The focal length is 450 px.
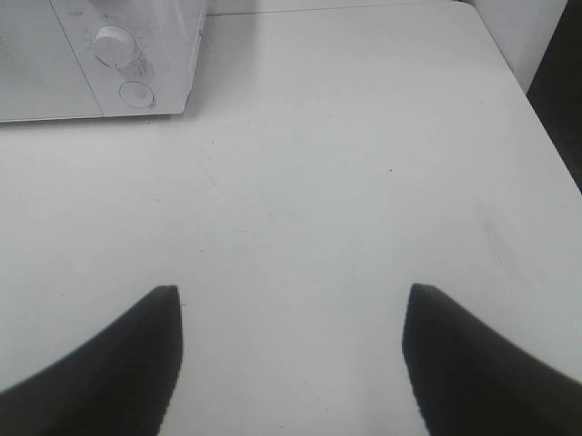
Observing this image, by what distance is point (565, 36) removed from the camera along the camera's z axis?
52.0 cm

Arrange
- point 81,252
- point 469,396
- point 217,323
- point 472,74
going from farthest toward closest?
point 472,74 > point 81,252 > point 217,323 > point 469,396

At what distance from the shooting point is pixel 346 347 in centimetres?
35.9

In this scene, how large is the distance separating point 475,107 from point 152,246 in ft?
1.284

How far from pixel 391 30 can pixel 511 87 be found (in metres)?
0.188

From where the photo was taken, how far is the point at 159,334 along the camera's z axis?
0.333ft

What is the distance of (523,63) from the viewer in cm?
55.9

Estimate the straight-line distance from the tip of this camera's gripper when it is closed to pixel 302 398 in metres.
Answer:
0.245

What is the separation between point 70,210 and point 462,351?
17.87 inches

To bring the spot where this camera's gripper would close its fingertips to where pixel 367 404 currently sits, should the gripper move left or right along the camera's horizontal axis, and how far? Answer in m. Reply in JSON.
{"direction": "right", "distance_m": 0.055}

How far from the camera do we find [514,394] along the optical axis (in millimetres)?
70

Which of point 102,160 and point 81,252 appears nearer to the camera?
point 81,252

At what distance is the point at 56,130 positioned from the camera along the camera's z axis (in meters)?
0.542

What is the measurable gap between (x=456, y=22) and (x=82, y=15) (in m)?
0.493

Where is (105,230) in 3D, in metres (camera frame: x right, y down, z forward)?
(-0.180, 0.029, 0.444)

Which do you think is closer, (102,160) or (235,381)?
(235,381)

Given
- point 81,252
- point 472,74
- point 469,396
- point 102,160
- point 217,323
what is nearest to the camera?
point 469,396

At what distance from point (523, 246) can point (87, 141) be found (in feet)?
1.541

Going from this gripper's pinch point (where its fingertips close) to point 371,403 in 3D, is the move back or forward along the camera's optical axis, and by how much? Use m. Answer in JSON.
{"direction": "forward", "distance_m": 0.212}

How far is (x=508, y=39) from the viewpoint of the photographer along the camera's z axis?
0.583 m

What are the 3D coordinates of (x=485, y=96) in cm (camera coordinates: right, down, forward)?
(23.1, -12.4, 54.5)

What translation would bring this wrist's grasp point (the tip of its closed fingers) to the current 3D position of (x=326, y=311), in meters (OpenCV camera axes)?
(0.029, 0.061, 0.259)

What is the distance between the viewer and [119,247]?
1.412 feet

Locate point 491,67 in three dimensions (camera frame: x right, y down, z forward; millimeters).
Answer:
(254, -169, 581)

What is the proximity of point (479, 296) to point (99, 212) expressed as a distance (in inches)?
14.35

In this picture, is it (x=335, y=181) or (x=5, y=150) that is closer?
(x=335, y=181)

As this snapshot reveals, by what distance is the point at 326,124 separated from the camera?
527 mm
